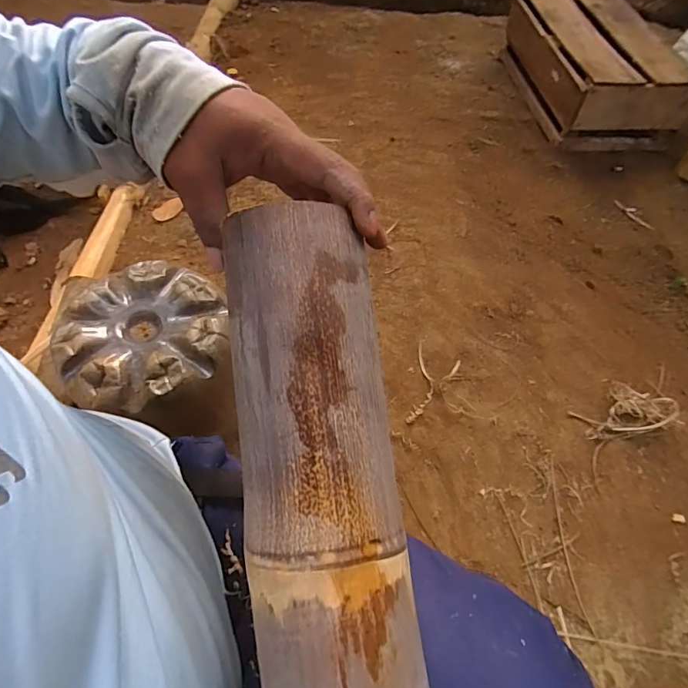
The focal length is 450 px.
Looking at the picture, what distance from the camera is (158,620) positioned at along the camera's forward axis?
0.222m

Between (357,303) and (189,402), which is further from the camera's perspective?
(189,402)

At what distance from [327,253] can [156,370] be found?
0.436m

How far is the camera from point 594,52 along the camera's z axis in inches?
46.17

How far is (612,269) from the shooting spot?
41.54 inches

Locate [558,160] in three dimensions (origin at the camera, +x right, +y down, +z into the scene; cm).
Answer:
(60.4, -51.4, 122.6)

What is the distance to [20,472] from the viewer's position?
161 millimetres

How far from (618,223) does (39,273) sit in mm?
1472

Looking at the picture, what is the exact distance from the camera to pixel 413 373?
0.885 meters

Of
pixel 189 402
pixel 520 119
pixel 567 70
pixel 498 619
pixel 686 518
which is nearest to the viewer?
pixel 498 619

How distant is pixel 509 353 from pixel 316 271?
2.498ft

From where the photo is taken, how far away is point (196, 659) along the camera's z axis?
23.6cm

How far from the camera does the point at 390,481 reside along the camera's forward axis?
23.2 cm

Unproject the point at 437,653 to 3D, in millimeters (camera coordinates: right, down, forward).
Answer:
(56, 184, 269)

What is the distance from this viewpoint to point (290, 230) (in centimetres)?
23.2

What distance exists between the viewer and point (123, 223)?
1045mm

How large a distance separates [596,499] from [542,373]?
246 mm

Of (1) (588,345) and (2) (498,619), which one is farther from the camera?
(1) (588,345)

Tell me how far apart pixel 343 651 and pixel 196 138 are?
0.865 feet

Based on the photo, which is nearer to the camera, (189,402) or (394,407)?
(189,402)

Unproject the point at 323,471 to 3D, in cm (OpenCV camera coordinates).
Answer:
(-0.9, 5.9, 21.1)

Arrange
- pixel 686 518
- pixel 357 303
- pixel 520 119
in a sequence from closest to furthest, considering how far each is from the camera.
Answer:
1. pixel 357 303
2. pixel 686 518
3. pixel 520 119

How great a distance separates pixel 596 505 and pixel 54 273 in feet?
4.270
